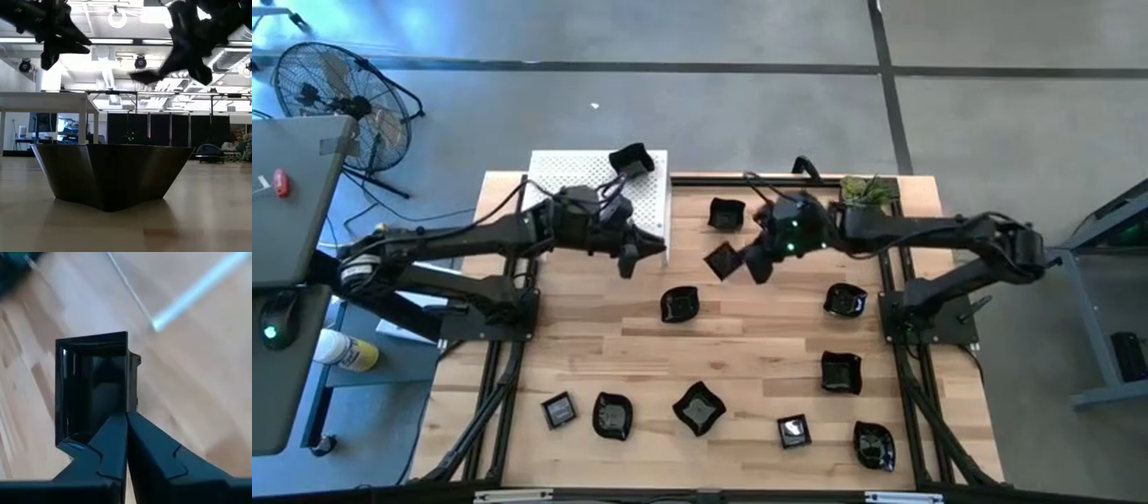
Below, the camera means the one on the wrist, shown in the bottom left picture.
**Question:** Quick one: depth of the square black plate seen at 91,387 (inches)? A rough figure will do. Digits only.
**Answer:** 6

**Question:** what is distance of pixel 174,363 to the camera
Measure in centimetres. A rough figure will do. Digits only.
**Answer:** 31

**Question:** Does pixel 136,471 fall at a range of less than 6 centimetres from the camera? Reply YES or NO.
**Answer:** NO

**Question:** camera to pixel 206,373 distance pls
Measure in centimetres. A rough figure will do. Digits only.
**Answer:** 29

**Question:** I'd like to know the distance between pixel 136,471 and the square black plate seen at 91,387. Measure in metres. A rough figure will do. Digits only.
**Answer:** 0.07

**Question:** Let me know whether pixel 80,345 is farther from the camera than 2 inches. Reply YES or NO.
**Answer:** YES

